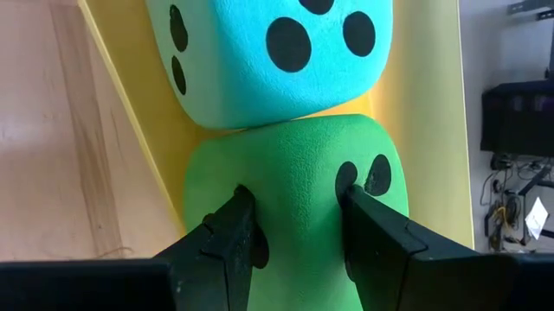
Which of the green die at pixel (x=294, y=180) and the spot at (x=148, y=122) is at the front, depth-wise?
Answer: The green die at pixel (x=294, y=180).
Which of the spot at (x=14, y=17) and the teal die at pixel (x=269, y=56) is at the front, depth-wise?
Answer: The teal die at pixel (x=269, y=56).
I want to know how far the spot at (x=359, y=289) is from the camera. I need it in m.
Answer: Roughly 0.089 meters.
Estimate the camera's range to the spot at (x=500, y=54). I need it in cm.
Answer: Roughly 216.8 centimeters.
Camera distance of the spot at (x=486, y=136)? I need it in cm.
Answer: Roughly 232.5 centimeters.
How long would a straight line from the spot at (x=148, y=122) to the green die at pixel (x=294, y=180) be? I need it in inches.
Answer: Roughly 3.6 inches.
